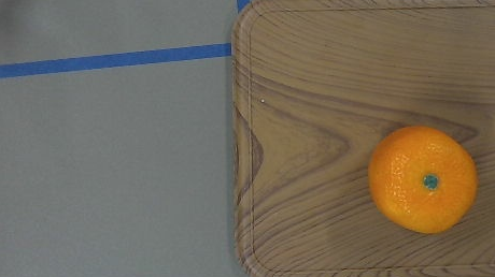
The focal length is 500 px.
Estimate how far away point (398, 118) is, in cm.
38.0
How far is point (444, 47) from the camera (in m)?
0.385
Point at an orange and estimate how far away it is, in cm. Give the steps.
Location: (421, 174)
Endpoints: (377, 145), (465, 213)
Span in the image = √((465 - 377)² + (213 - 145)²) = 111 px
Actual span ≈ 7.2 cm
Depth = focal length · actual span / span in the image = 500 · 7.2 / 111 = 32.4 cm
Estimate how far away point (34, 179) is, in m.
0.374
